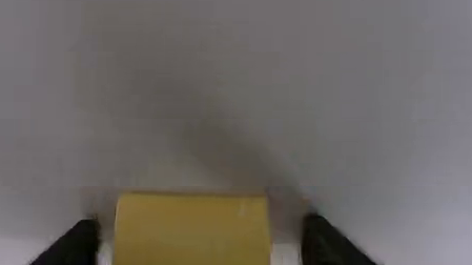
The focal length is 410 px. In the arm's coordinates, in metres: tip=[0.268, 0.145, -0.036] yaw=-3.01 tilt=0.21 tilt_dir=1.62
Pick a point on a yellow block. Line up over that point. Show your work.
Yellow block: pixel (190, 259)
Where the gripper would land: (203, 241)
Offset right in the picture ≈ -0.001 m
Offset up in the picture ≈ 0.013 m, after correcting for the viewing angle (in raw pixels, the point is below the landing spot)
Picture right, in the arm's axes = (cos(yaw), sin(yaw)) = (cos(-3.01), sin(-3.01)) = (-0.991, -0.131)
Picture up, in the arm's axes = (-sin(yaw), cos(yaw)) = (0.131, -0.991)
Move = offset right × picture right + offset up × picture up = -0.001 × (-0.991, -0.131) + 0.013 × (0.131, -0.991) = (0.003, -0.013) m
Target = tip + move = (0.268, 0.145) + (0.003, -0.013) = (0.271, 0.132) m
Length of the move = √(0.003² + (-0.013)²) = 0.013 m
Lined up before the move (within 0.02 m)? 0.013 < 0.02, so yes
